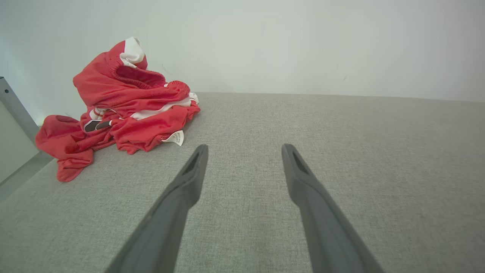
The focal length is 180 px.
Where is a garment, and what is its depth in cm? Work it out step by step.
Location: (142, 107)
Edges: (46, 151), (164, 77)
Size in the image = √((164 - 46)² + (151 - 77)²) = 139 px
Real size ≈ 21.6 cm
Distance from the camera = focal length × real size / size in the image = 180 × 21.6 / 139 = 28.0 cm
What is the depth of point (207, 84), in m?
0.627
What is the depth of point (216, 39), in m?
0.548
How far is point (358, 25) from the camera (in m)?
0.496
